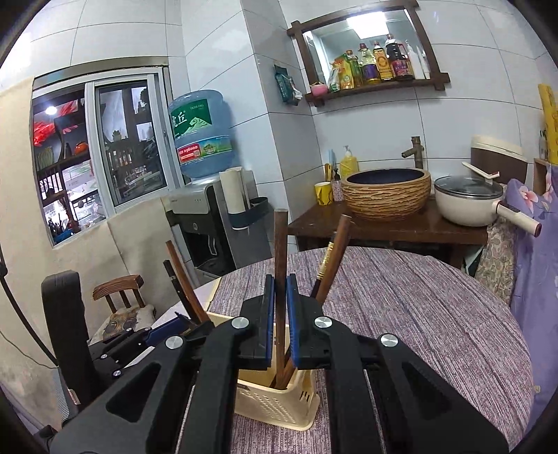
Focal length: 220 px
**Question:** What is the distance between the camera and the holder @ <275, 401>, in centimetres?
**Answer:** 13.6

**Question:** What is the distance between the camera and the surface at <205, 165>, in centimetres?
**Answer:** 84.2

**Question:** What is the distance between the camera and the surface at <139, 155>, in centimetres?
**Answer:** 88.5

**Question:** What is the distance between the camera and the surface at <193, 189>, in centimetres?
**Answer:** 82.0

